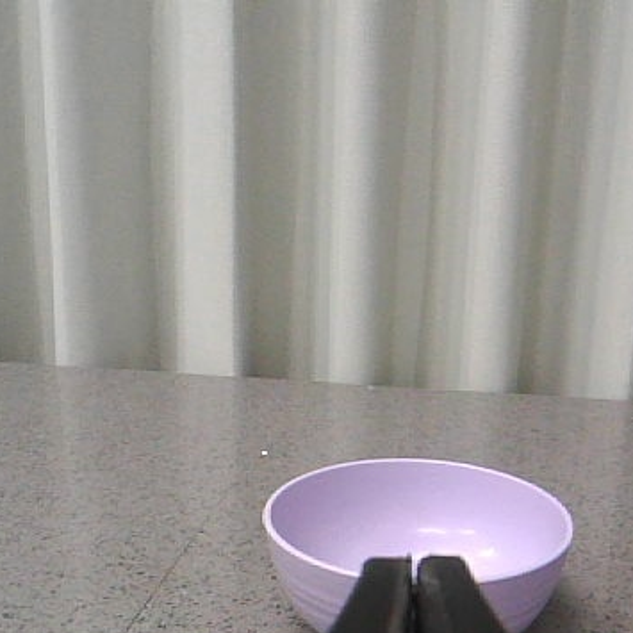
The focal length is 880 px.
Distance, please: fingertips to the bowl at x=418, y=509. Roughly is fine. Around 12in
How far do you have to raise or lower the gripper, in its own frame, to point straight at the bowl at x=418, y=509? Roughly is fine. 5in down
